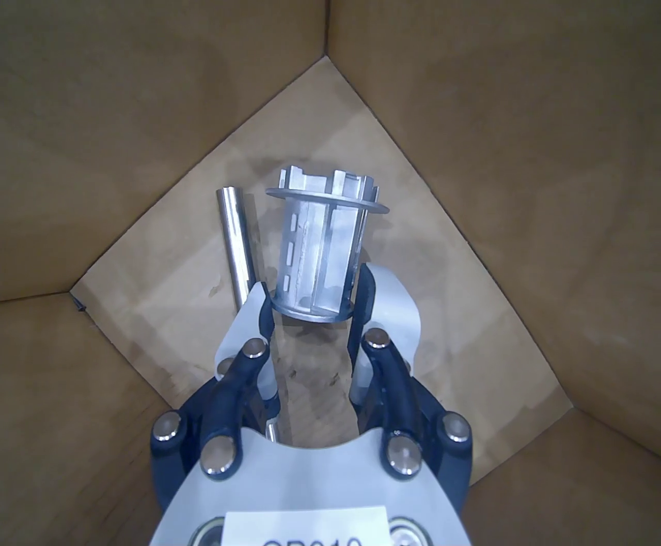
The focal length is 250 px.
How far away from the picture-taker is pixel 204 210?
0.16 metres

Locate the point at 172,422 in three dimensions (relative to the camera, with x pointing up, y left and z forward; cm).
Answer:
(-3.9, 4.1, 6.6)

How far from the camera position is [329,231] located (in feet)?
0.33

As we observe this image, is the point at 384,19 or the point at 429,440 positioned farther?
the point at 384,19

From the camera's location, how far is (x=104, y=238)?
143 millimetres

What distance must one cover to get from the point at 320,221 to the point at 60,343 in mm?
162

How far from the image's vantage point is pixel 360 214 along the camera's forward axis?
10.2 cm

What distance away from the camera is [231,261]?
5.67 inches

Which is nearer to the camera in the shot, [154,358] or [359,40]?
[359,40]

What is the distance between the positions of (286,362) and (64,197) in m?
0.14

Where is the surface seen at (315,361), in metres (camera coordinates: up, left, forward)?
(-0.057, 0.006, 0.166)

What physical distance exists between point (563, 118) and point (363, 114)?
0.354ft

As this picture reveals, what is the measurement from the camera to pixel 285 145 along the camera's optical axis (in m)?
0.15

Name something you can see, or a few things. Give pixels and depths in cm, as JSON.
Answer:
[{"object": "finned metal cylinder", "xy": [323, 244], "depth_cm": 10.3}]

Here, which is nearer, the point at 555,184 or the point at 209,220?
the point at 555,184

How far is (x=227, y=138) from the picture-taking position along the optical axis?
0.15 metres

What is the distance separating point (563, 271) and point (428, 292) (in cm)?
7.0

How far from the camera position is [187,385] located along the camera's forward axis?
165mm
